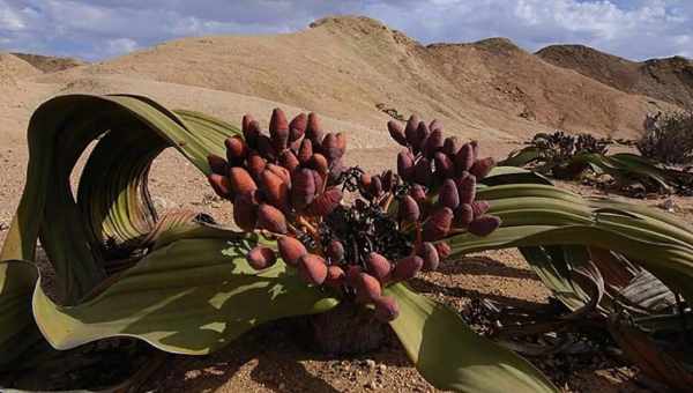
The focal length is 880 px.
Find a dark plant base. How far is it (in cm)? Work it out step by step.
Location: (348, 331)
Endpoints: (306, 326), (392, 332)
Size in the image = √((392 - 306)² + (332 - 326)²) = 86 px
Physical size ≈ 11.9 cm
Distance = focal length × physical size / size in the image = 880 × 11.9 / 86 = 121.8 cm
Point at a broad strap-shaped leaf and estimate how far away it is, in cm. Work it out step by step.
Location: (184, 301)
Endpoints: (36, 319), (334, 298)
Size in the image = √((334 - 36)² + (319 - 298)²) = 299 px
Physical size ≈ 38.2 cm
Distance = focal length × physical size / size in the image = 880 × 38.2 / 299 = 112.4 cm
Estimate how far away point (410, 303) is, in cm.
112.7
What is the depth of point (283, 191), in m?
1.07
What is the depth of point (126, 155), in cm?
142.6
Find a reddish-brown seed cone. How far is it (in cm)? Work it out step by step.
Location: (303, 188)
Endpoints: (300, 210), (305, 168)
Size in the image = √((305 - 300)² + (210 - 168)²) = 42 px
Physical size ≈ 5.1 cm
Distance = focal length × physical size / size in the image = 880 × 5.1 / 42 = 106.9 cm
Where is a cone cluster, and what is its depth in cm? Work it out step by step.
Location: (363, 229)
Endpoints: (210, 183), (499, 222)
Size in the image = √((499 - 210)² + (222 - 183)²) = 292 px
Physical size ≈ 37.2 cm
Distance = focal length × physical size / size in the image = 880 × 37.2 / 292 = 112.1 cm
